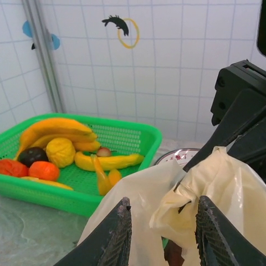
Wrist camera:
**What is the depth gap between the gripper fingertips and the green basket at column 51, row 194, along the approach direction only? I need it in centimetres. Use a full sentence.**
The approach-axis offset between the TCP and the green basket at column 51, row 194 is 19.9 cm.

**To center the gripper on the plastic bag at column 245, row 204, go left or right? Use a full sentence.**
To center on the plastic bag at column 245, row 204, the arm must translate right.

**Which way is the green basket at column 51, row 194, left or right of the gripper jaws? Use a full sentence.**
In the photo, the green basket at column 51, row 194 is found to the left of the gripper.

